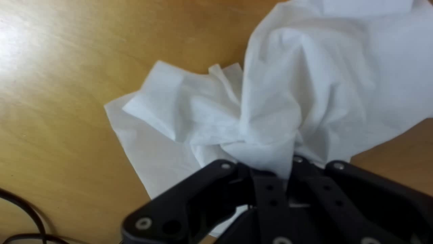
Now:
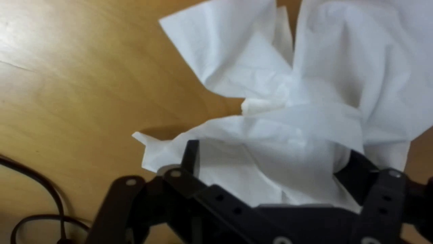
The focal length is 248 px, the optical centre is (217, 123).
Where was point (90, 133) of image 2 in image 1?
[61, 157]
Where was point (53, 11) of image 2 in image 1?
[6, 38]
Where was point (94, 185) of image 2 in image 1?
[72, 206]
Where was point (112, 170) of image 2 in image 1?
[87, 191]
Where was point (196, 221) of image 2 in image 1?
on the gripper
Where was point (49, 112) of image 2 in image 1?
[18, 137]
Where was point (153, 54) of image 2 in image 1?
[114, 78]
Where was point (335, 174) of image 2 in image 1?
moved
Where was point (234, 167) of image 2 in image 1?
hidden
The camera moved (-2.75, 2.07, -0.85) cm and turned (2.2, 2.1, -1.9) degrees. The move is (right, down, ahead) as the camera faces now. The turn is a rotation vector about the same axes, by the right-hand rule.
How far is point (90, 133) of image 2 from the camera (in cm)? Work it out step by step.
Same point in image 1: (61, 157)
Lens distortion: small
Without the rotation = (61, 157) rotated by (-2.2, -2.1, 1.9) degrees = (46, 162)
Shift in x = 46 - 90 = -44 px
Pixels from centre = 46 - 217 = -171 px
Depth = (focal length · move right - pixels from centre · move ahead) / shift = (248 · (-2.75) - (-171) · (-0.85)) / (-44) = (-682 - 145.35) / (-44) = -827.35 / (-44) = 18.8 cm
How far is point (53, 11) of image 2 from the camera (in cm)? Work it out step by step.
Same point in image 1: (6, 38)
Lens distortion: small
Without the rotation = (6, 38) rotated by (-2.2, -2.1, 1.9) degrees = (-4, 39)
Shift in x = -4 - 53 = -57 px
Pixels from centre = -4 - 217 = -221 px
Depth = (focal length · move right - pixels from centre · move ahead) / shift = (248 · (-2.75) - (-221) · (-0.85)) / (-57) = (-682 - 187.85) / (-57) = -869.85 / (-57) = 15.3 cm
